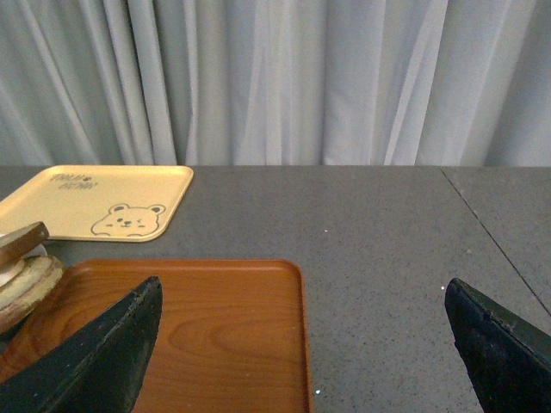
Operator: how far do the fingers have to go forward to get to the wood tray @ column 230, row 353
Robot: Ignoring sideways offset, the wood tray @ column 230, row 353 is ahead of the fingertips along the gripper's axis by 6.0 in.
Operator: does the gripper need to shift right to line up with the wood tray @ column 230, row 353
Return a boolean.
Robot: false
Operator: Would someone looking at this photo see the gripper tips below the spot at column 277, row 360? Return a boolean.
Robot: False.
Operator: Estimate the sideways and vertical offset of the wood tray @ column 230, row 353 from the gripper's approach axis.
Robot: The in-plane displacement from the gripper axis to the wood tray @ column 230, row 353 amounts to 2.1 in to the left and 9.0 in down.
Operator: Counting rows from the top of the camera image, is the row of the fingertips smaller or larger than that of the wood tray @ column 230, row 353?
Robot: The row number is smaller for the fingertips.
